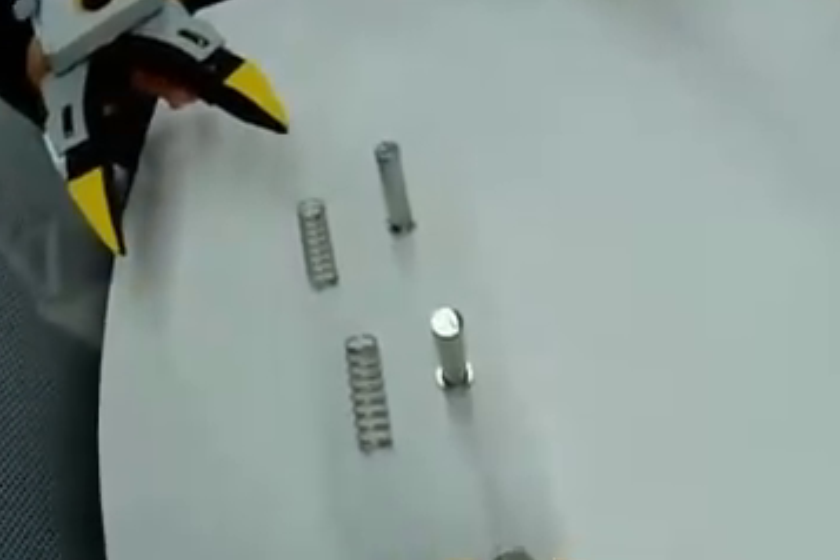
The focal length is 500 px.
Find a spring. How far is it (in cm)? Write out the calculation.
Position in the image: (365, 365)
Edge pixels: (359, 334), (376, 451)
Span in pixels = sqrt((376 - 359)**2 + (451 - 334)**2) = 118 px
Physical span ~ 5.6 cm
Depth = focal length * physical span / span in pixels = 500 * 5.6 / 118 = 23.7 cm
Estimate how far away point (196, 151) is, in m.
0.291
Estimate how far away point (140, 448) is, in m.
0.210
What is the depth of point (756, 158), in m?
0.301
